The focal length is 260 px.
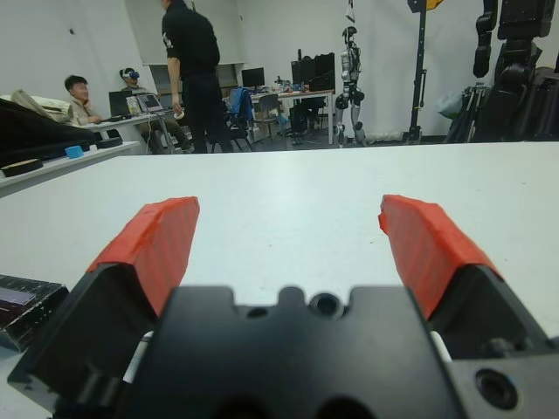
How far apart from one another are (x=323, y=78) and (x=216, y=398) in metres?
3.061

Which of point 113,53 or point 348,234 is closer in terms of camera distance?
point 348,234

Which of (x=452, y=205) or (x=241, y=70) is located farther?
(x=241, y=70)

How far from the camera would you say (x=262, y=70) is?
10.678 ft

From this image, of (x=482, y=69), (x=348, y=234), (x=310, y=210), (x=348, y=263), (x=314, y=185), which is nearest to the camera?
(x=348, y=263)

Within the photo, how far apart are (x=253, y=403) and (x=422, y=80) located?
2571 mm

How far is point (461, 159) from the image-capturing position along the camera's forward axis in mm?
440

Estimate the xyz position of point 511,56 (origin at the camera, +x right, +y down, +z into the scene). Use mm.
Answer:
(1048, -797, 1186)

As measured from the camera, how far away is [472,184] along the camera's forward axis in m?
0.351

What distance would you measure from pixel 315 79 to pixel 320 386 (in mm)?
3094

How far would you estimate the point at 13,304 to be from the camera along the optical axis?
0.674 ft

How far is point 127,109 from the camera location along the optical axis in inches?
91.39

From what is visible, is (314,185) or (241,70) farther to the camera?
(241,70)

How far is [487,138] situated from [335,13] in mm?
2139

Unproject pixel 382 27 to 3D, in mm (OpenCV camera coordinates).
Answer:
(791, -1669, 2171)

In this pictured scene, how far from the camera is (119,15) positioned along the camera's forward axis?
2670mm

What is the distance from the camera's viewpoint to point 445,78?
210.3cm

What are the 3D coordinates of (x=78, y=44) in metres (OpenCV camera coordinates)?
(-1.986, -1.724, 2.396)

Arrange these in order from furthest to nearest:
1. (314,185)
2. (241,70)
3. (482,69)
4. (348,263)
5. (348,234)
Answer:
1. (241,70)
2. (482,69)
3. (314,185)
4. (348,234)
5. (348,263)

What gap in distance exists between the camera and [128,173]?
24.70 inches

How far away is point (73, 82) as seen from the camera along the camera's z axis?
7.476 ft

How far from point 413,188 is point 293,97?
103.01 inches

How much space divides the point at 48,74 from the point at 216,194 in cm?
298.9
